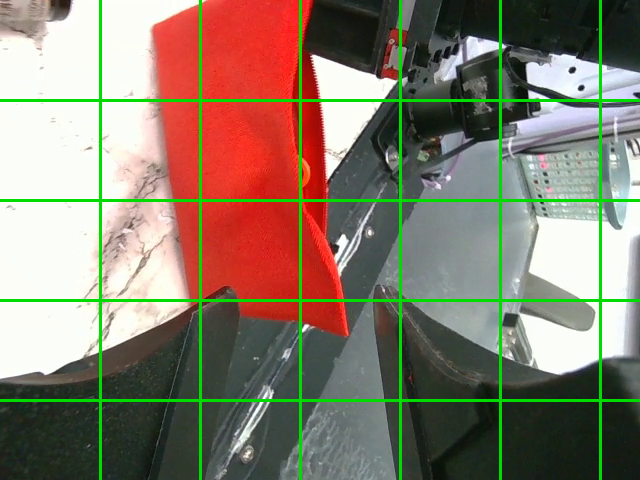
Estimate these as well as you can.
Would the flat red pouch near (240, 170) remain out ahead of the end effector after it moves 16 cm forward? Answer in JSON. {"answer": false}
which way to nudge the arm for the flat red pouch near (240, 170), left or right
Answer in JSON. {"answer": "left"}
